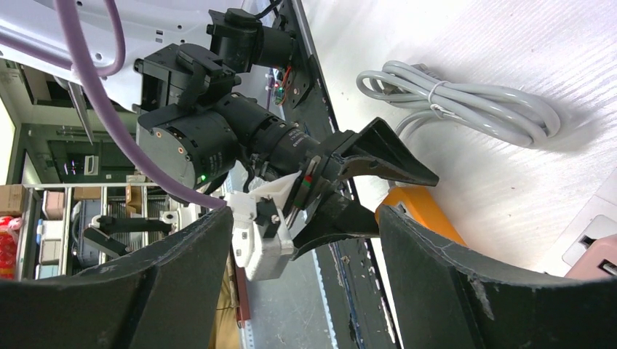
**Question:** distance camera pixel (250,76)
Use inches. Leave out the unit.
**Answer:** 28.3

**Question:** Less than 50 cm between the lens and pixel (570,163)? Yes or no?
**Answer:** Yes.

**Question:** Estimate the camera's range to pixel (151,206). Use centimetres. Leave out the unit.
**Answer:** 360.5

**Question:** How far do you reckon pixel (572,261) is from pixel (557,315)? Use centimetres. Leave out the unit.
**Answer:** 17.5

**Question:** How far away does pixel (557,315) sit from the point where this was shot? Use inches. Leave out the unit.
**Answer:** 1.8

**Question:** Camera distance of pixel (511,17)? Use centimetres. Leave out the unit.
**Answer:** 23.6

